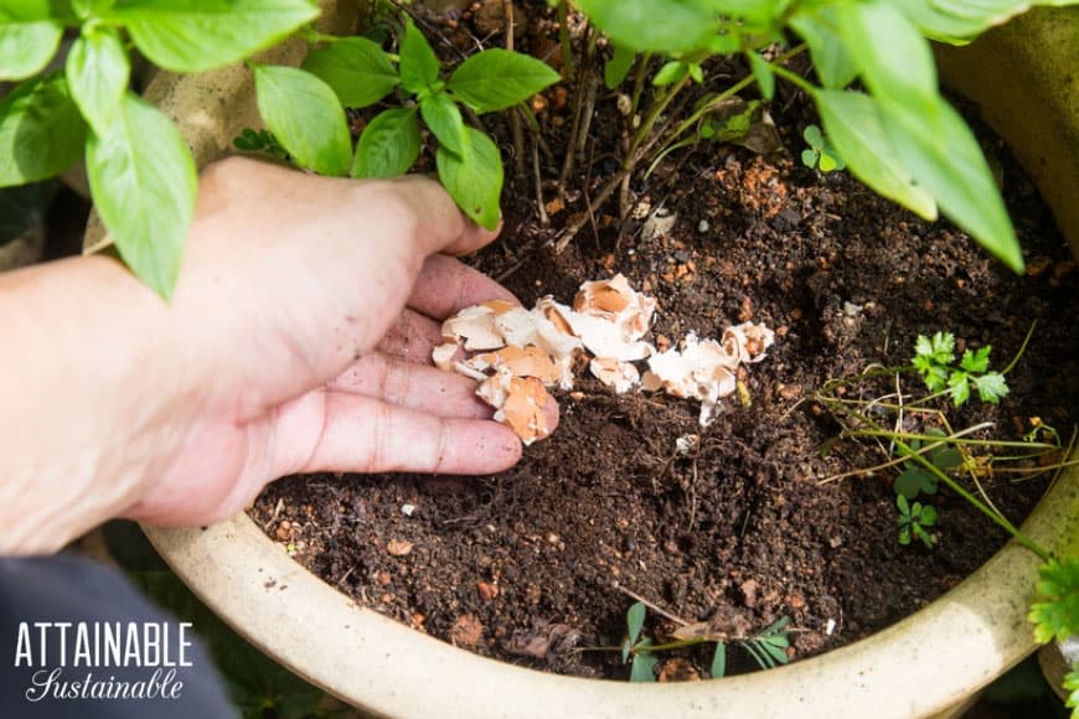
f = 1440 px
Q1. How long does the green leaf located at <144, 190> measure from end to end?
A) 0.092 metres B) 0.043 metres
A1. B)

Q2. Let's figure out how wide the brown eggshell piece located at <525, 409> is. Measure in m.
A2. 0.018 metres

Q3. What would you say the width of the green leaf located at <144, 190> is (m)?
A3. 0.021 metres

Q4. For this photo, is the green leaf located at <144, 190> or the brown eggshell piece located at <525, 409> closer to the camera?
A) the green leaf B) the brown eggshell piece
A4. A)

